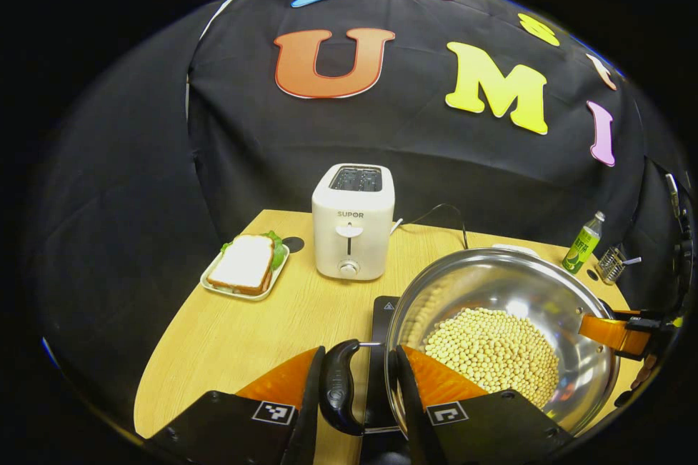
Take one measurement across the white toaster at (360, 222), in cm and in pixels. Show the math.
Actual size: about 11.2 cm
Endpoints: (313, 222), (394, 222)
Size in the image = 394 - 313 = 81 px
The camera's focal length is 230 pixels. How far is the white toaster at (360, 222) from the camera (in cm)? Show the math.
Distance = focal length * actual size / size in the image = 230 * 11.2 / 81 = 31.8 cm
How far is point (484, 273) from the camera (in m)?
0.211
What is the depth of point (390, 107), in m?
0.436
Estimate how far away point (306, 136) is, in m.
0.483
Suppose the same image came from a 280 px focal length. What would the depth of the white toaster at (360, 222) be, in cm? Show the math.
Distance = focal length * actual size / size in the image = 280 * 11.2 / 81 = 38.7 cm
